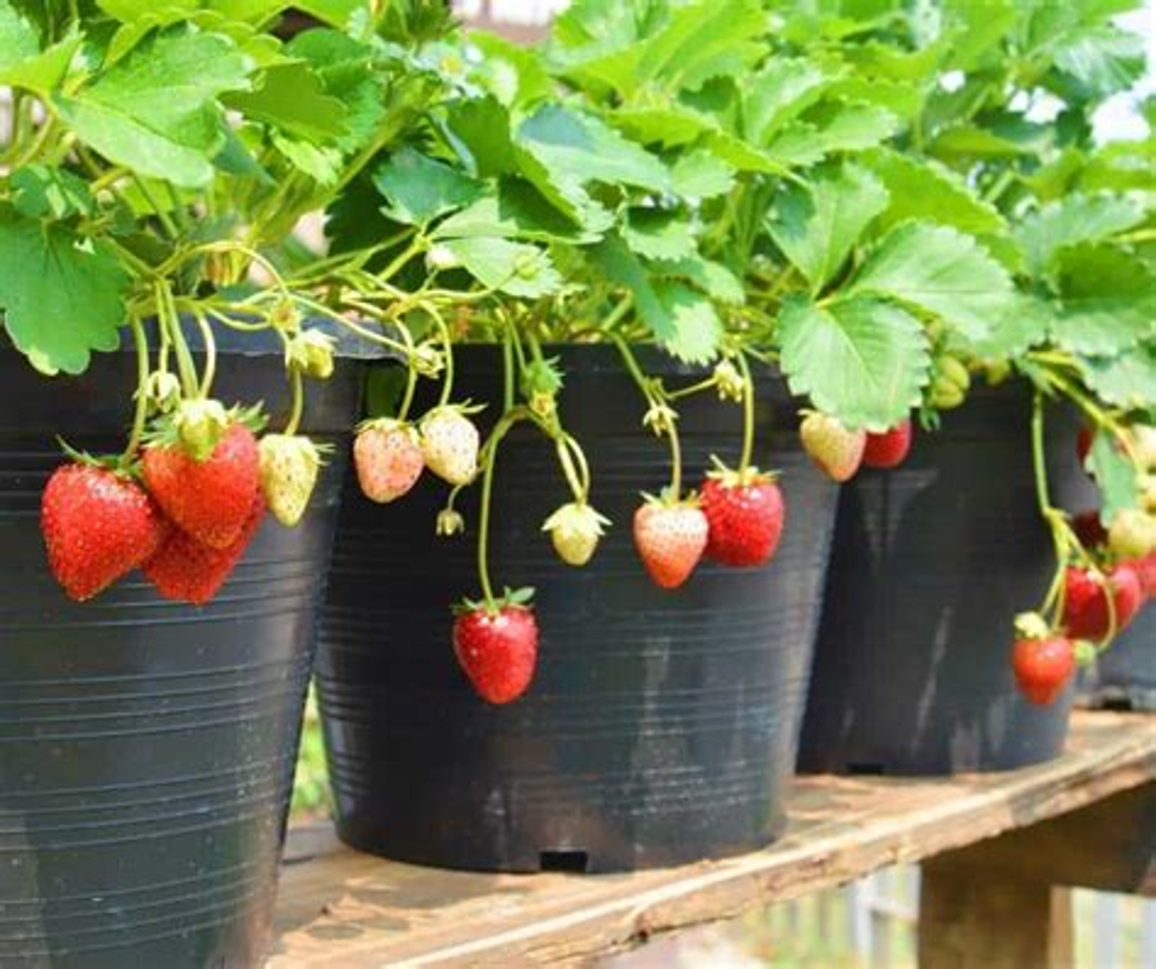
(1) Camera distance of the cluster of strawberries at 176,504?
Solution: 1128 millimetres
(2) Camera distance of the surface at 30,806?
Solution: 1198 millimetres
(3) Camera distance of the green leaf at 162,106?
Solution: 1114 millimetres
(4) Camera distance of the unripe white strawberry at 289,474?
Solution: 1165 millimetres
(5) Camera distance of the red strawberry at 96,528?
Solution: 1126 millimetres
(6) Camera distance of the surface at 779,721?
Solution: 1604 millimetres
